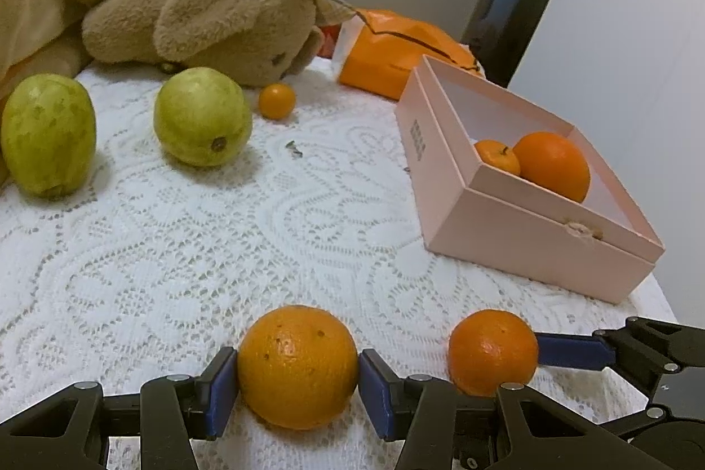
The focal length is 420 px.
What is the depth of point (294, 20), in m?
0.302
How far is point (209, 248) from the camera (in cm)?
20.8
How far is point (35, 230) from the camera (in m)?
0.185
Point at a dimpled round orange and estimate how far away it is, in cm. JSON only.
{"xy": [297, 366], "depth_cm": 12.8}
